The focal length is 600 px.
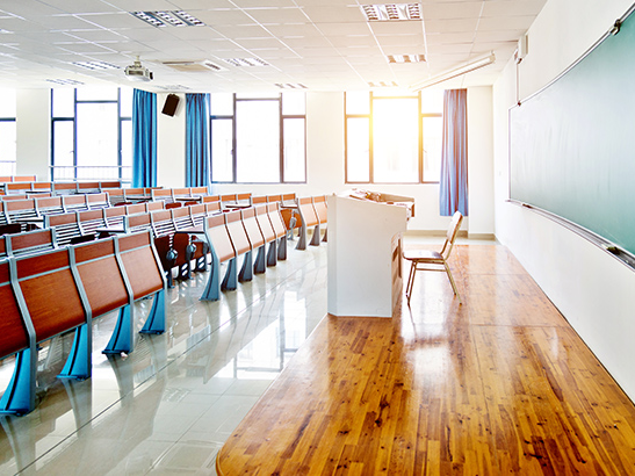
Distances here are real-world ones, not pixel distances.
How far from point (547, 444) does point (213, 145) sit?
1198cm

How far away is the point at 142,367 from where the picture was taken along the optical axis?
3.90m

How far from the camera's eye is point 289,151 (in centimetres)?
1338

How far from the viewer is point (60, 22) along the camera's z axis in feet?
23.5

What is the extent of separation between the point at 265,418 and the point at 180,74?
8.91 meters

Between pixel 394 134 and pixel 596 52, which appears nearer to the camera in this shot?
pixel 596 52

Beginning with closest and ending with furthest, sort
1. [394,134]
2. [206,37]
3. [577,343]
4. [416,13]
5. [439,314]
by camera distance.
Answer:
[577,343] → [439,314] → [416,13] → [206,37] → [394,134]

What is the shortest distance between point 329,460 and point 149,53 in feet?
25.6

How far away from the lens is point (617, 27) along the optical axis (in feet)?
9.61

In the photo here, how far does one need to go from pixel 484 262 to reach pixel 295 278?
2.83 m

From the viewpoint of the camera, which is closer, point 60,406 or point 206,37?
point 60,406

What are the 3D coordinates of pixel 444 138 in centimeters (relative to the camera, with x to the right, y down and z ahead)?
(260, -204, 1232)

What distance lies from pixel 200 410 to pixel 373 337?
68.3 inches

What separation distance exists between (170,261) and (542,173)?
3.82m

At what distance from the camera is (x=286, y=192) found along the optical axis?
13.3 m

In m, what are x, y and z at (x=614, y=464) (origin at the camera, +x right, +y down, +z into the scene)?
(1.23, 0.94, 2.47)

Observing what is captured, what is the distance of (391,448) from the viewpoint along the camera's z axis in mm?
2655

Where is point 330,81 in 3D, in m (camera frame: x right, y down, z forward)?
(0.24, -2.96, 11.33)

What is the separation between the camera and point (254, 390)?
3.45 metres

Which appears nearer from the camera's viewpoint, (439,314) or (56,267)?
(56,267)

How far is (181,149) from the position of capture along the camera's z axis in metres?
13.6

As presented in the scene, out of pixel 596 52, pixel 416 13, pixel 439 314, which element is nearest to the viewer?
pixel 596 52

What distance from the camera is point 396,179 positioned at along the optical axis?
42.3ft
